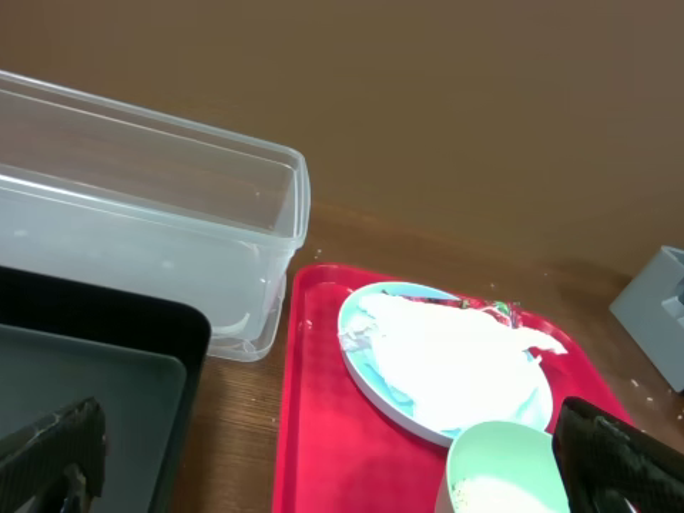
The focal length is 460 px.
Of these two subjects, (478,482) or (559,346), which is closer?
(478,482)

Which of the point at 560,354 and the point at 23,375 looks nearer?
the point at 23,375

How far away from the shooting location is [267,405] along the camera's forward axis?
31.2 centimetres

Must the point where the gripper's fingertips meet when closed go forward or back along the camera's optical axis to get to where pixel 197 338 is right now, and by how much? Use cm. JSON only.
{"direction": "forward", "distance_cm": 20.8}

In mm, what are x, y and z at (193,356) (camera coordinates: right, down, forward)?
(-100, 67, 308)

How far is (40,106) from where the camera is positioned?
1.330 ft

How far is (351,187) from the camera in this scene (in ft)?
2.032

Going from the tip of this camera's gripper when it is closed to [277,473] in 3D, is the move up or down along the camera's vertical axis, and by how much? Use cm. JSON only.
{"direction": "down", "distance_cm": 8.8}

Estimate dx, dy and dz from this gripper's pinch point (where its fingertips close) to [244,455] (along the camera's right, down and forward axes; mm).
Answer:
(-56, 86, 181)

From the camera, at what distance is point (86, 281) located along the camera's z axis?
0.300 meters

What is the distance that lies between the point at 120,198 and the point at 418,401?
0.342 meters

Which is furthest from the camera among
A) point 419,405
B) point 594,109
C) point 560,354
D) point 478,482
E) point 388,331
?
point 594,109

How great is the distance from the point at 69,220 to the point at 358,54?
381 millimetres

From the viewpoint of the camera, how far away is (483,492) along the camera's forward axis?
29.6 cm

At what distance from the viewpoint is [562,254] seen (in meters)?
0.678

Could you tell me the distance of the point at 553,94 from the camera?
0.560m

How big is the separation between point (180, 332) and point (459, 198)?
43.8cm

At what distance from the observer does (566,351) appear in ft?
1.425

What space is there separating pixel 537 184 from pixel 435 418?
409mm

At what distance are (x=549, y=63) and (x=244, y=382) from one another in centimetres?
49.2

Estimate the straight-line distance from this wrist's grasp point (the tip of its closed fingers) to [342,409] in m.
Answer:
0.244

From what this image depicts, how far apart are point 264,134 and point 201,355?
0.358 m

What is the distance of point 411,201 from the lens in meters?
0.631

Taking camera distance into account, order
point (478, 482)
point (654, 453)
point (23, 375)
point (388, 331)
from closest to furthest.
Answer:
point (654, 453) < point (23, 375) < point (478, 482) < point (388, 331)

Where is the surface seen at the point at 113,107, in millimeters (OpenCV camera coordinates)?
(-206, -134, 410)

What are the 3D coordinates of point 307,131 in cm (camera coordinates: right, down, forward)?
(-4.4, -15.6, 57.9)

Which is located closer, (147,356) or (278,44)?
(147,356)
